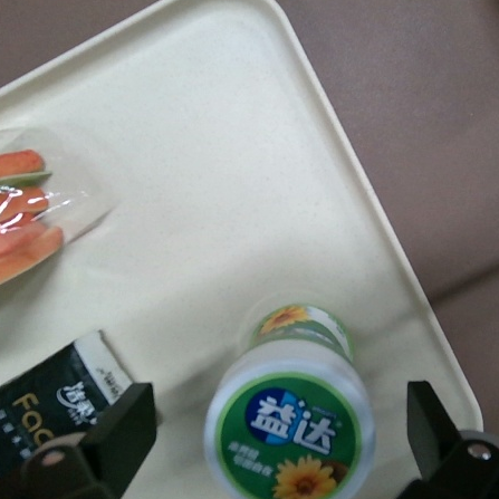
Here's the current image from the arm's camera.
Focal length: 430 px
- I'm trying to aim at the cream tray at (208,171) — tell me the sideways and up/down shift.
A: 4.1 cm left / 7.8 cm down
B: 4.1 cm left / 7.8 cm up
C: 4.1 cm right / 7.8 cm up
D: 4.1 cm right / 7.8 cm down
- B: 4.1 cm left / 7.8 cm up
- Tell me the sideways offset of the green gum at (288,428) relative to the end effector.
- 0.3 cm right
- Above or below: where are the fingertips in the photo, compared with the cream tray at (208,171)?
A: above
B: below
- B: below
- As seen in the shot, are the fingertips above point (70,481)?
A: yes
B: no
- A: yes
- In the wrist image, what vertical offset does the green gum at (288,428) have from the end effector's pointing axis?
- 0.2 cm down
